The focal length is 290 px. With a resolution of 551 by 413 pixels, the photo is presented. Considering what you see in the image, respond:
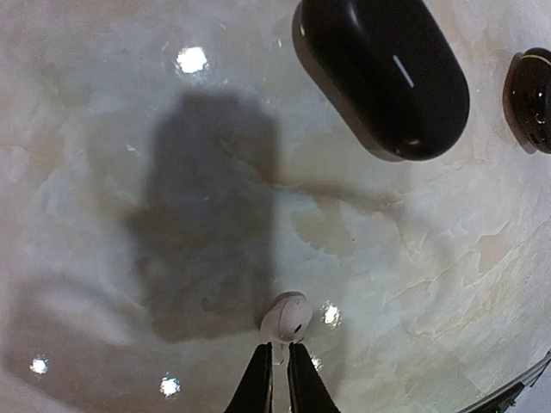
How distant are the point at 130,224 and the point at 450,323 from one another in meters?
0.173

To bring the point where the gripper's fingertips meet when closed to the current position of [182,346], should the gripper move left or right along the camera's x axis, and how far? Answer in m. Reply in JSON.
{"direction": "left", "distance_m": 0.038}

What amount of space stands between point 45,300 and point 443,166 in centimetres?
16.6

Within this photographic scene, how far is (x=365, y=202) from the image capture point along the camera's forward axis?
0.102 meters

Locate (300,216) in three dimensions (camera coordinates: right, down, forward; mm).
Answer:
(8, 4, 97)

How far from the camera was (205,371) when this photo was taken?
0.358ft

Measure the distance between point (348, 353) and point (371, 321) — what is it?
0.020m

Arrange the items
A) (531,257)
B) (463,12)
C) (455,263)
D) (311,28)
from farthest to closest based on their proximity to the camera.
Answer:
(531,257) → (455,263) → (463,12) → (311,28)

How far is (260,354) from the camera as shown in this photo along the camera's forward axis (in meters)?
0.083

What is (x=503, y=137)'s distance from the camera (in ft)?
0.367

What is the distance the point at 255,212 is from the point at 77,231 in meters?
0.060

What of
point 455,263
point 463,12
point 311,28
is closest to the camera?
point 311,28

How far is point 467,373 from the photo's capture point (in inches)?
7.09

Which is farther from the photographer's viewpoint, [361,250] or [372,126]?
[361,250]

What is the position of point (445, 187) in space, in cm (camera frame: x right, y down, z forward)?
(7.1, -0.8, 11.0)

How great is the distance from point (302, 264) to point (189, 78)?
0.236 feet

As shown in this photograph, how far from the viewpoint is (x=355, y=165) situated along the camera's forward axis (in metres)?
0.097

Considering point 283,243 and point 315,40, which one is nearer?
point 315,40

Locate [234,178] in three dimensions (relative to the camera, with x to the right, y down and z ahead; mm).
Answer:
(-13, -8, 88)

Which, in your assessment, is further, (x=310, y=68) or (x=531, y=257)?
(x=531, y=257)

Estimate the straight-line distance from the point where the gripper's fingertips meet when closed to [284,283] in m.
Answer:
0.027

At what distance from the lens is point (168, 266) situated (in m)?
0.091

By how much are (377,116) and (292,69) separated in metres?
0.029

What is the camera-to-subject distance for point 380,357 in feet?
0.439

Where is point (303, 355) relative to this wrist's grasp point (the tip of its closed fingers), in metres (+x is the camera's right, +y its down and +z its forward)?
(0.007, -0.007, -0.011)

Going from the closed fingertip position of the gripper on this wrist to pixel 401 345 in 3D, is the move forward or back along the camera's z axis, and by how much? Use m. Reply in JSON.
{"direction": "forward", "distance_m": 0.042}

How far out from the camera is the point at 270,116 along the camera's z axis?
0.085 m
